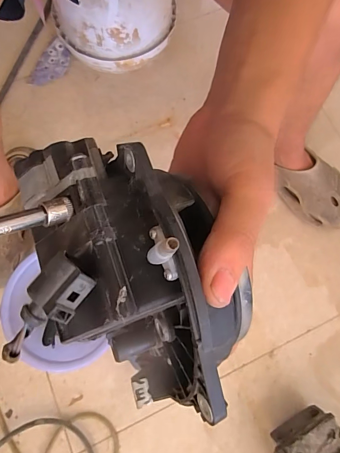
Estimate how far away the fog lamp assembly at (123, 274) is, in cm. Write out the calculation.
Edges: (138, 143), (138, 406)
True size ≈ 13.0 cm
Size in the image = 406 - 143 = 263 px
Focal length ≈ 340 px
Depth = focal length * true size / size in the image = 340 * 13.0 / 263 = 16.8 cm
